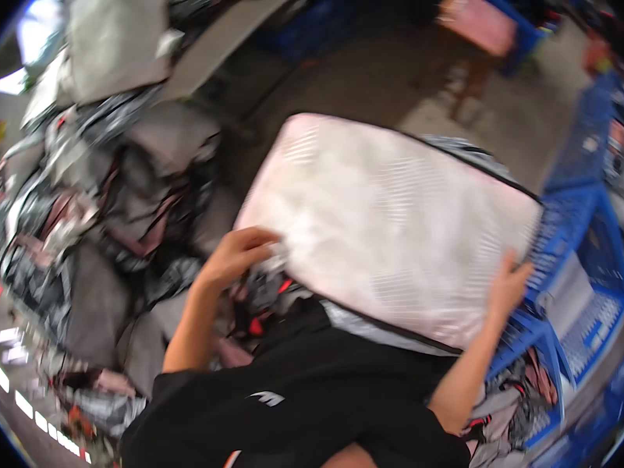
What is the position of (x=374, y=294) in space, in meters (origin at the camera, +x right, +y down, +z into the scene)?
(0.104, 0.101, 0.382)

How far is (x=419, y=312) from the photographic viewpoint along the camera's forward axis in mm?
374

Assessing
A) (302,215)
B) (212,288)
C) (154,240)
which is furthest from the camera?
(154,240)

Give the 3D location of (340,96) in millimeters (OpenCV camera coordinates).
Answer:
(139, -692, 1052)

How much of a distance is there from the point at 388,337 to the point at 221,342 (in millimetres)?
807

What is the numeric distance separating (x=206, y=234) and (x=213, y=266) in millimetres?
600

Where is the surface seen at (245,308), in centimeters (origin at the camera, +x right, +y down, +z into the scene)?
(-30.5, 33.9, 102.6)

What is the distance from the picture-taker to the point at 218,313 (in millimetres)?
963

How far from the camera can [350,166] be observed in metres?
0.42

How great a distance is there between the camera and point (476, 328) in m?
0.36

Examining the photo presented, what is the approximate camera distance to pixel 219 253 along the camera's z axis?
381mm

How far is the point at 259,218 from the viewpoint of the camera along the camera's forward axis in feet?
1.53

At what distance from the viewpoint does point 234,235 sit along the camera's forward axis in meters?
0.41

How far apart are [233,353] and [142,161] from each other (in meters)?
0.83

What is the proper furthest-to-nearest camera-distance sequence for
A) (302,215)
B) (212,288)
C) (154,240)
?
(154,240) > (302,215) > (212,288)

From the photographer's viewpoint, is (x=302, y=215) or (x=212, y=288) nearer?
(x=212, y=288)

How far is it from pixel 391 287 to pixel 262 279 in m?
0.77

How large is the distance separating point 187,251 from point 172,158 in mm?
377

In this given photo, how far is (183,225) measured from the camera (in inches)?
34.36

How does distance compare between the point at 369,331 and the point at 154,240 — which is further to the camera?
the point at 154,240

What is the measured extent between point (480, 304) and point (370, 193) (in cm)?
30.1

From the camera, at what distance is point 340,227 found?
40.2 centimetres
